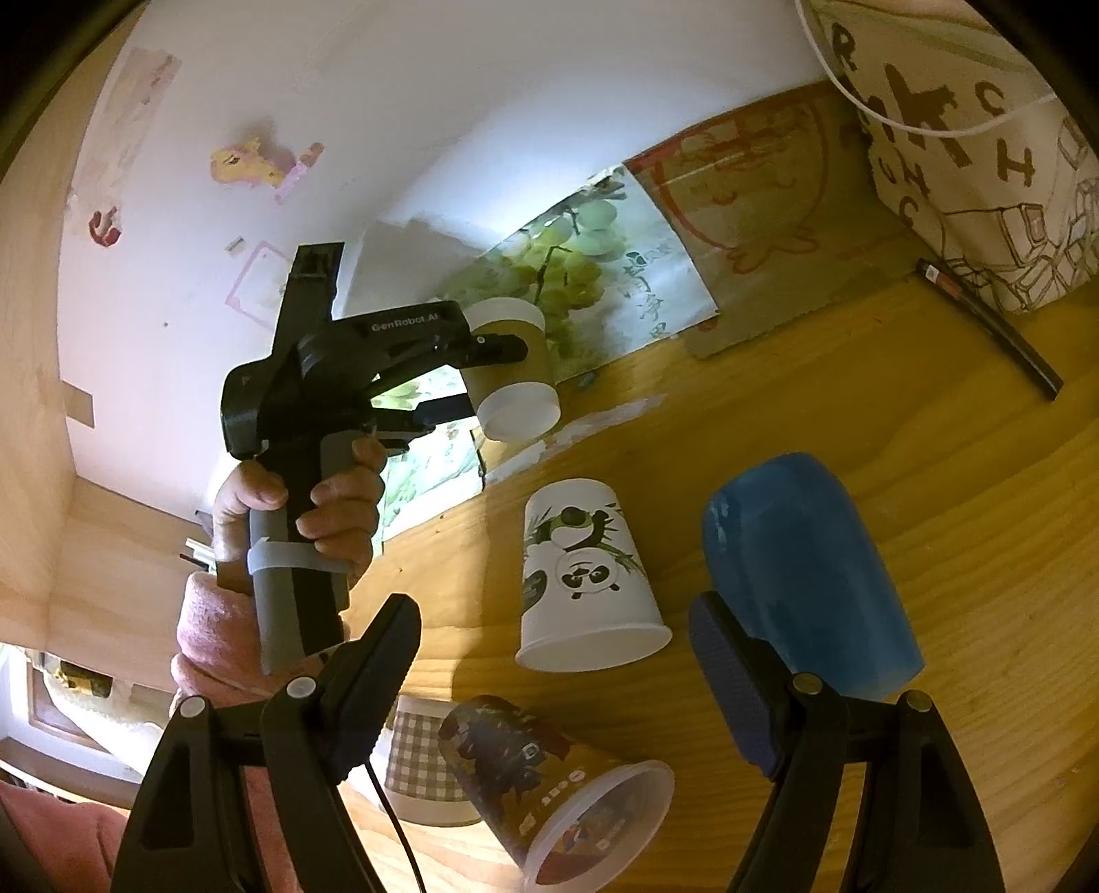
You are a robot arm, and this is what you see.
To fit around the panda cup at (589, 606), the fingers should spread 6 cm.
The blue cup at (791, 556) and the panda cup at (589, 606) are 8 cm apart.
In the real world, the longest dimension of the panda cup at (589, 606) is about 10 cm.
